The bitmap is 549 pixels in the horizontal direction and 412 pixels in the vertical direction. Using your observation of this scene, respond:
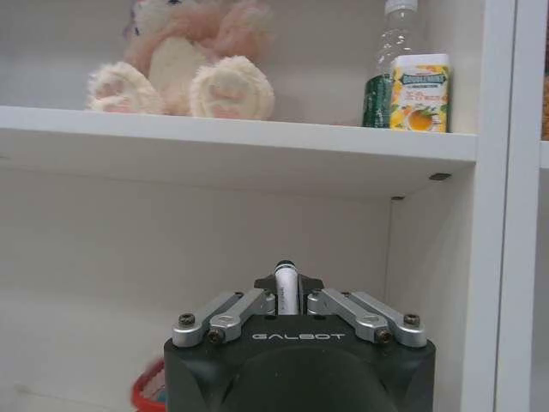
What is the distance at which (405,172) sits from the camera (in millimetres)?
268

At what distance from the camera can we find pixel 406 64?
27.1cm

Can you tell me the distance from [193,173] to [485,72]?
28.3 cm

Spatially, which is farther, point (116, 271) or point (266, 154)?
point (116, 271)

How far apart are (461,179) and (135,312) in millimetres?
444

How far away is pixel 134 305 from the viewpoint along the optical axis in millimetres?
482

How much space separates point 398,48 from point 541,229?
0.994ft

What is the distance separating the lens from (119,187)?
0.500 m

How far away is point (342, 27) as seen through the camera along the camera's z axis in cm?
47.9

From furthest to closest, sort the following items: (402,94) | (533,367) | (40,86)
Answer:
(40,86) → (533,367) → (402,94)

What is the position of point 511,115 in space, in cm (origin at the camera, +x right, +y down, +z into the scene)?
(15.5, -6.0, 21.4)

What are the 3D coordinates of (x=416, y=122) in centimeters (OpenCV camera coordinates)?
(11.5, -6.8, 26.4)

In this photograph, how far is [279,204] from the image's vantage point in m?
0.468

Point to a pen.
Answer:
(285, 276)

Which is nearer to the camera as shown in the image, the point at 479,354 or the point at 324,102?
the point at 479,354

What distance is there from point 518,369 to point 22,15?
777mm

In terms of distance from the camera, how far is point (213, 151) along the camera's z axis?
10.40 inches

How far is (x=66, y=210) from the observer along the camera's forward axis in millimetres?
508
